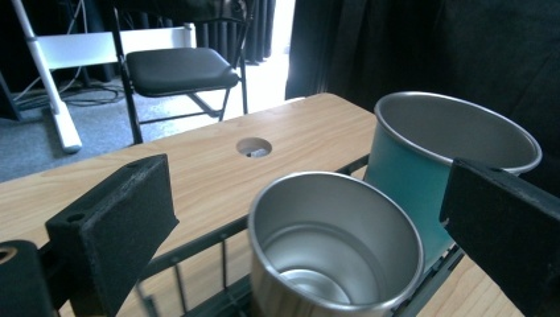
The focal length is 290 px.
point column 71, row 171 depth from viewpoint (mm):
326
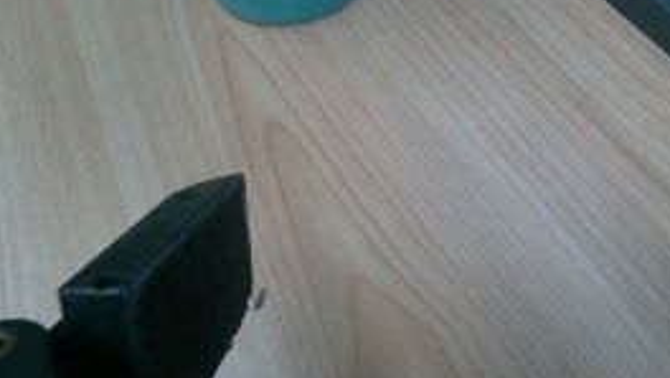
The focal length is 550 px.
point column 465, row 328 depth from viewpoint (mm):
130
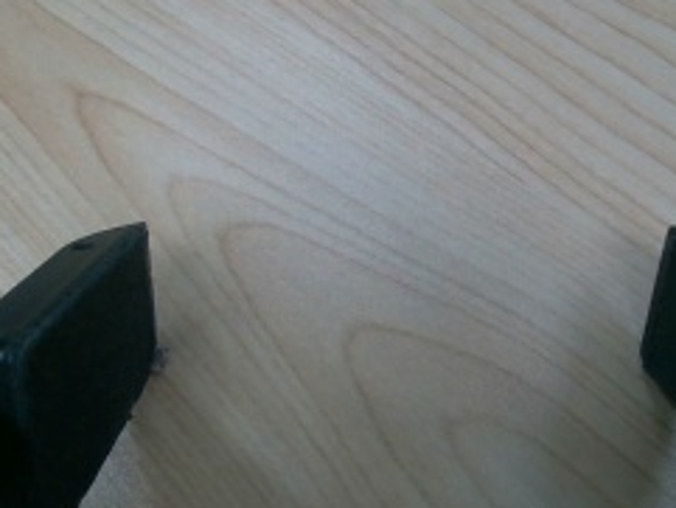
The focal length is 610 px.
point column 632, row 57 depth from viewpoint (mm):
131
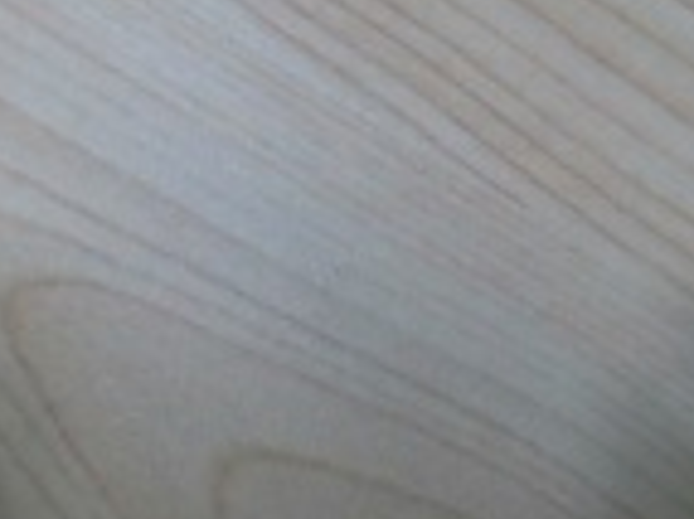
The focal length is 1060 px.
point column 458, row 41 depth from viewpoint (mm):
133
